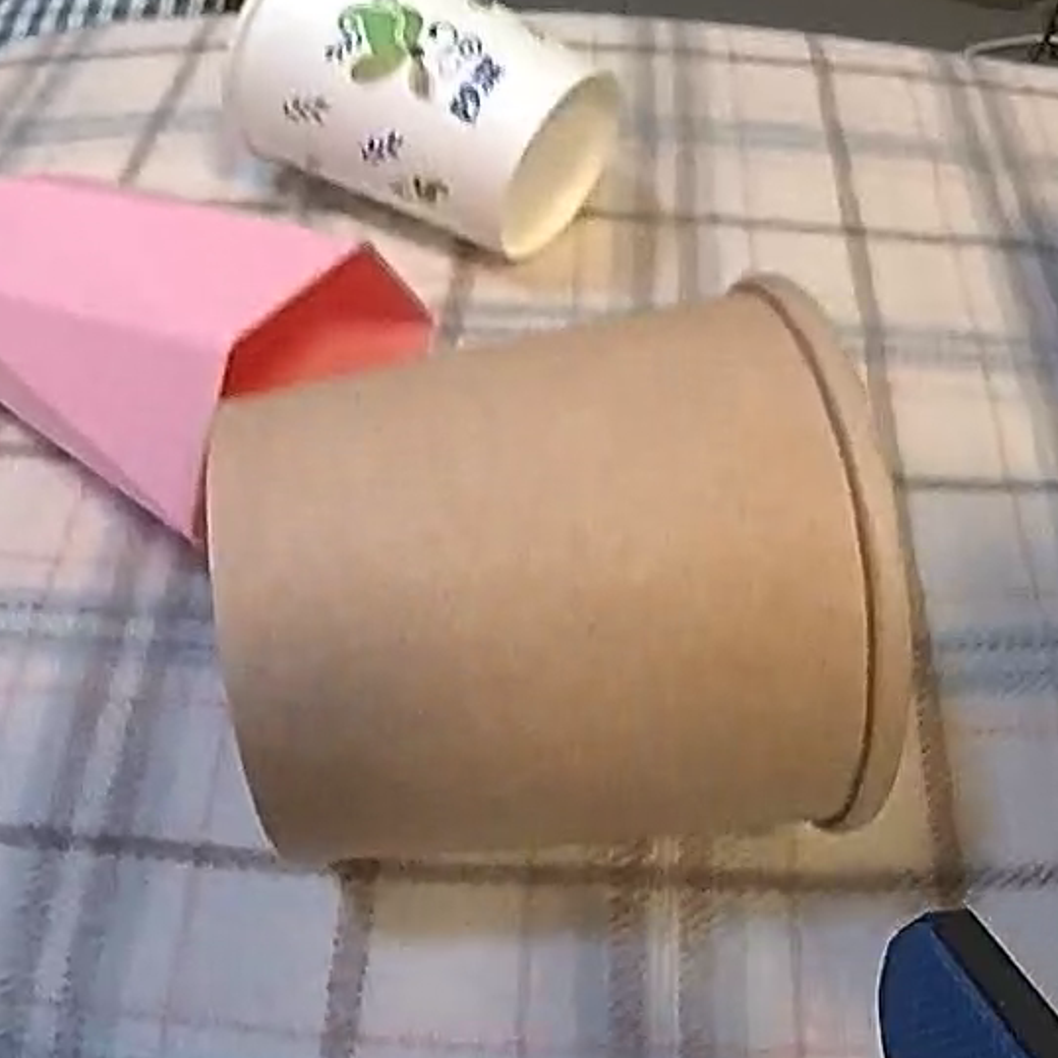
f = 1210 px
Which appears later when sweeping across the photo from right to left, the brown paper cup at (585, 581) or the white cup at (378, 75)? the white cup
With only leftward moves allowed in the camera's view, which of the brown paper cup at (585, 581) or the white cup at (378, 75) should be moved to close the gap between them? the brown paper cup
With two side-by-side cameras at this spot, which would have the bigger pixel offset between views: the white cup at (378, 75) or the brown paper cup at (585, 581)? the brown paper cup
